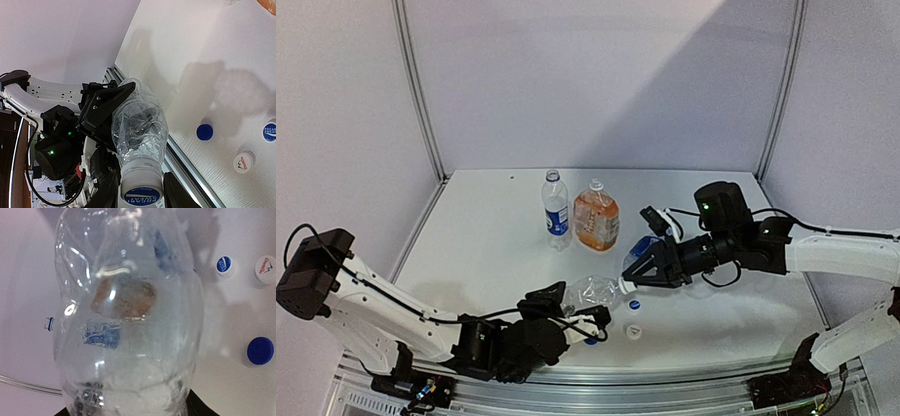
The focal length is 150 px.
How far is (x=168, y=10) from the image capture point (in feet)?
1.24

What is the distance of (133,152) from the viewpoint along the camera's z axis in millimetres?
119

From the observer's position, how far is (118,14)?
594 mm

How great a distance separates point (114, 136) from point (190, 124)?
0.18 metres

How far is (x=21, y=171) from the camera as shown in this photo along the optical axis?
10.234 ft

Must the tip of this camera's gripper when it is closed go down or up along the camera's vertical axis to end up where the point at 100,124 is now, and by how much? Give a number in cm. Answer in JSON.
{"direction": "up", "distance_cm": 2.4}

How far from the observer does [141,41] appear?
48.5 cm

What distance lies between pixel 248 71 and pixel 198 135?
0.15 meters

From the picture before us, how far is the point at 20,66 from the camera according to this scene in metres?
0.52

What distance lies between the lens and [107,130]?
0.20m

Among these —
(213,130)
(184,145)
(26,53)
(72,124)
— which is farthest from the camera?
(26,53)

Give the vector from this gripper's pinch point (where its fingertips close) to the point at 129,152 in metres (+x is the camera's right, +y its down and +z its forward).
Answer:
(-0.009, -0.011, 0.029)

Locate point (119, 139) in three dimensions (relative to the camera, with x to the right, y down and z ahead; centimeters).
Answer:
(-1.9, 3.6, 14.4)

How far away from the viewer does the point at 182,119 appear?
0.30 m

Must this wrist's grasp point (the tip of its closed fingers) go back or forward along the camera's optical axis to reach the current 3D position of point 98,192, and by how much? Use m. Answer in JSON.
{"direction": "back", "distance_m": 0.026}

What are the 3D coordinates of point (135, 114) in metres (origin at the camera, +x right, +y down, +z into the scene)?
(-0.003, 0.012, 0.159)

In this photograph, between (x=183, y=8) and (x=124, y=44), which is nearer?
(x=183, y=8)

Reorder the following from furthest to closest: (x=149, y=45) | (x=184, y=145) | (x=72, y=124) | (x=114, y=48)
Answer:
(x=114, y=48), (x=149, y=45), (x=184, y=145), (x=72, y=124)

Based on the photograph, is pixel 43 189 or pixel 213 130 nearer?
pixel 213 130

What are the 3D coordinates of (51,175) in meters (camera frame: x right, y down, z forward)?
(-0.148, 0.121, 0.198)

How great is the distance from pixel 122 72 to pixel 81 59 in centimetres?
23.5

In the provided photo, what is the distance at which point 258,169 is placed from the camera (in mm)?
156

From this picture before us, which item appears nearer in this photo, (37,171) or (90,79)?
(90,79)

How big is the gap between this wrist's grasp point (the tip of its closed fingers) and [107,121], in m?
0.12

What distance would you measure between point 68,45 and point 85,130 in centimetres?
53.8

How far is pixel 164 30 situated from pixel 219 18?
177 millimetres

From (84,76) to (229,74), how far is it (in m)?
0.65
